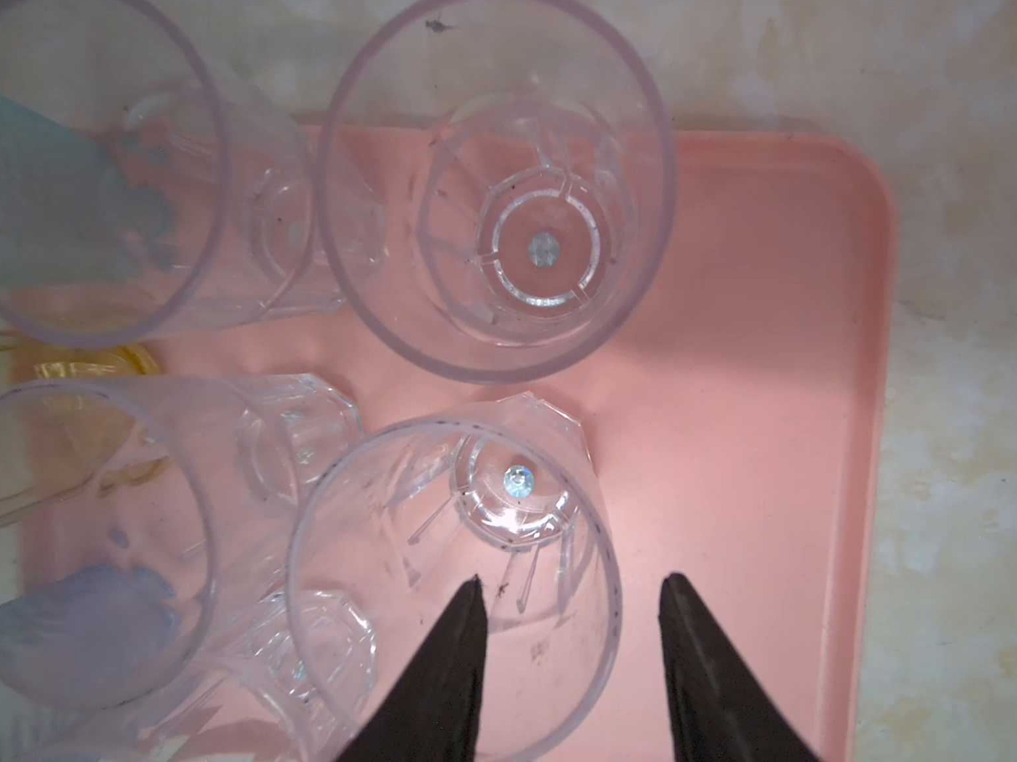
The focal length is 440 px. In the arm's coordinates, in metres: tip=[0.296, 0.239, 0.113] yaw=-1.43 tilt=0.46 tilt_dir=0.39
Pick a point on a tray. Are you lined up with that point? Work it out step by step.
Tray: at (744, 383)
Spot straight below the gripper: (595, 467)
Offset right in the picture ≈ 0.061 m
Offset up in the picture ≈ 0.035 m
Picture right, in the arm's axes = (cos(yaw), sin(yaw)) = (cos(-1.43), sin(-1.43)) = (0.140, -0.990)
Picture up, in the arm's axes = (-sin(yaw), cos(yaw)) = (0.990, 0.140)
Move = offset right × picture right + offset up × picture up = 0.061 × (0.140, -0.990) + 0.035 × (0.990, 0.140) = (0.043, -0.055) m
Target = tip + move = (0.296, 0.239) + (0.043, -0.055) = (0.339, 0.184) m
Distance to move = √(0.043² + (-0.055)²) = 0.070 m
Lined up (within 0.02 m)? 0.070 ≥ 0.02, so no
